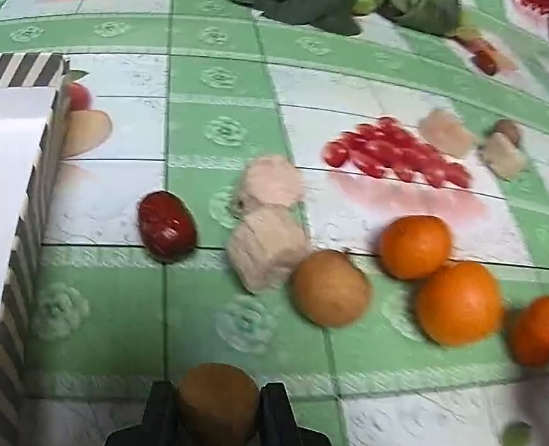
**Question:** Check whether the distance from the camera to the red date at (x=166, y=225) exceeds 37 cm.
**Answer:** No.

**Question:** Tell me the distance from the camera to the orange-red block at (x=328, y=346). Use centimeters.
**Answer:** No orange-red block in this image.

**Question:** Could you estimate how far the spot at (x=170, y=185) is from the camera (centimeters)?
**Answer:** Approx. 18.3 cm.

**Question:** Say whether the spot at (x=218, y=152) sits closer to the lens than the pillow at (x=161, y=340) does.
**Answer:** Not in frame.

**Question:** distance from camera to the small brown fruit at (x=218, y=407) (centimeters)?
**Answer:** Approx. 10.4 cm.

